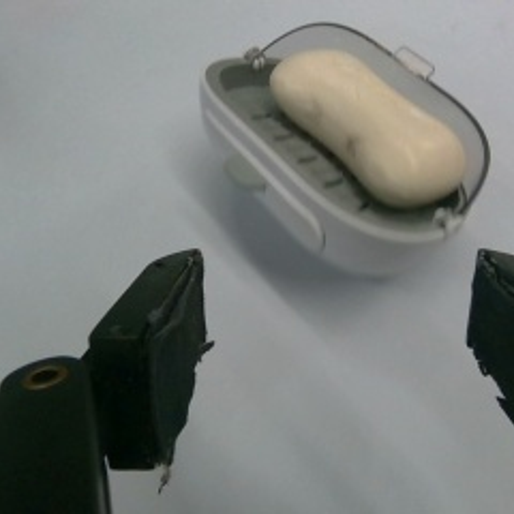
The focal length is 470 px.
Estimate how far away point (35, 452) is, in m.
0.053
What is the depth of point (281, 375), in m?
0.194
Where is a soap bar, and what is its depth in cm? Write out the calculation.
Location: (399, 148)
Edge pixels: (339, 154), (398, 92)
Size in pixels = sqrt((398 - 339)^2 + (154 - 92)^2) = 86 px
Actual size ≈ 3.4 cm
Distance from the camera = focal length * actual size / size in pixels = 470 * 3.4 / 86 = 18.6 cm
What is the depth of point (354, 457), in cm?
17.8
